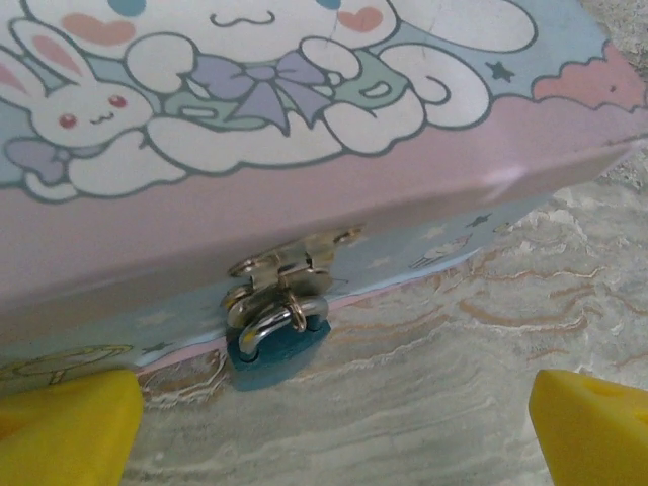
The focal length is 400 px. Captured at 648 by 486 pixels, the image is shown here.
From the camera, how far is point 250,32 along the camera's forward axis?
0.213ft

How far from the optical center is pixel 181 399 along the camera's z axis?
106 millimetres

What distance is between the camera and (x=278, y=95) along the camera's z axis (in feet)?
0.202

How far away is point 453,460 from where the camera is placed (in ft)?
0.378

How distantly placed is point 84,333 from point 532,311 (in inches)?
5.50

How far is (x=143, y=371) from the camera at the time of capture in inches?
4.14

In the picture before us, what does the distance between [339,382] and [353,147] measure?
79 mm

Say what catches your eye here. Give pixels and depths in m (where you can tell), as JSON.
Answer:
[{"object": "light blue cartoon tin", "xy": [304, 123], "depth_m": 0.061}, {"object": "hasp", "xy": [290, 266]}, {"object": "padlock", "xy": [278, 355], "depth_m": 0.092}]

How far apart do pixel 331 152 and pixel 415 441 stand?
94 millimetres

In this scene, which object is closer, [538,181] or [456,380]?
[538,181]

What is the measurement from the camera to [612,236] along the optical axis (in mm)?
171

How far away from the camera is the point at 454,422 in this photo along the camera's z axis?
12.0cm

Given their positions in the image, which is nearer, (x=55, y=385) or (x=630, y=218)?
(x=55, y=385)

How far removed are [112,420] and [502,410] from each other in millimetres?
111

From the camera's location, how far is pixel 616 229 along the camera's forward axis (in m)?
0.173

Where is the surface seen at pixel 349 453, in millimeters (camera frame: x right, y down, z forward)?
(6, 58, 110)

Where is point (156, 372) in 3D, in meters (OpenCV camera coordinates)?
(-0.047, 0.035, 0.107)

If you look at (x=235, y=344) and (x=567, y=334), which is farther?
(x=567, y=334)
